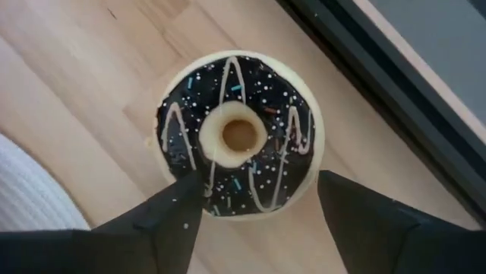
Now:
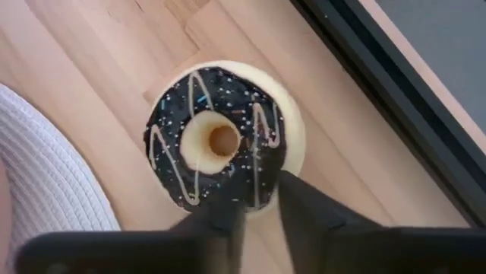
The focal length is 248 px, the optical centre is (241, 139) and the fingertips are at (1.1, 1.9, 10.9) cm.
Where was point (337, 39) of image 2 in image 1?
[330, 39]
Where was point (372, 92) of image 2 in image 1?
[369, 91]
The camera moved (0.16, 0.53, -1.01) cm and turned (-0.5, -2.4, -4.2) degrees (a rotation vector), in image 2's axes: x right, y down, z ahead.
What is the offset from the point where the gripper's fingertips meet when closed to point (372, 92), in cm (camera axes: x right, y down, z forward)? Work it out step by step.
In image 1: (369, 91)
Lens distortion: small
Corrected for the turn = (369, 91) rotated by (0.5, 2.4, 4.2) degrees = (386, 98)
Parallax in x = 386 − 372 = 14 px
Pixels from centre = 386 − 241 = 145 px
Depth = (focal length × move right − pixels from centre × move ahead) ÷ parallax = (248 × 0.16 − 145 × (-1.01)) ÷ 14 = (39.68 − (-146.45)) ÷ 14 = 186.13 ÷ 14 = 13.3 cm
Right of the camera = (x − centre x) × depth ÷ focal length = (372 − 241) × 13.3 ÷ 248 = 7.0 cm
Down from the camera = (y − centre y) × depth ÷ focal length = (92 − 139) × 13.3 ÷ 248 = -2.5 cm
From the fingertips = (right, down, depth) − fingertips = (7.0, -2.5, 13.3) − (1.1, 1.9, 10.9) = (5.9, -4.4, 2.4) cm
Would the fingertips close on that exact spot? no
